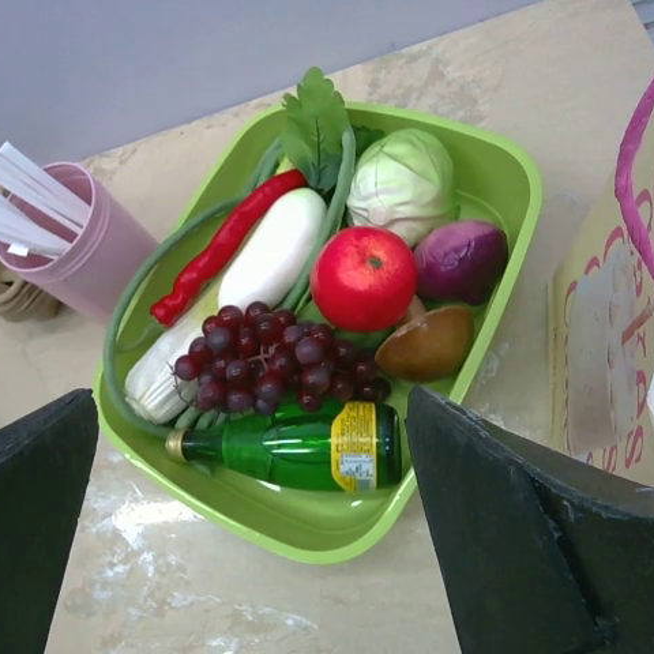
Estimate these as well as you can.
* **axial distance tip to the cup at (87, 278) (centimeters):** 24.1
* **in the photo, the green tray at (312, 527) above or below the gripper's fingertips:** below
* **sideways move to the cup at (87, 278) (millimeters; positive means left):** 139
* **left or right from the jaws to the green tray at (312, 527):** right
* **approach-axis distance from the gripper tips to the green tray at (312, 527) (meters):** 0.069
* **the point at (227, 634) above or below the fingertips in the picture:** below
